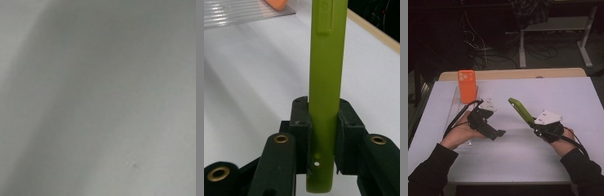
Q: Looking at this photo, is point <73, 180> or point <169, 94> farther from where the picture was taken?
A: Point <169, 94>
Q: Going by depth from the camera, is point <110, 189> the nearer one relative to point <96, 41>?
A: Yes
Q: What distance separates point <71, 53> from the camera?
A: 0.216 metres
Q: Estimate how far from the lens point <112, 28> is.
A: 0.229 metres
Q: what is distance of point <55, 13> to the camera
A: 0.224 metres
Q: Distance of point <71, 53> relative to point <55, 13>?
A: 0.026 metres
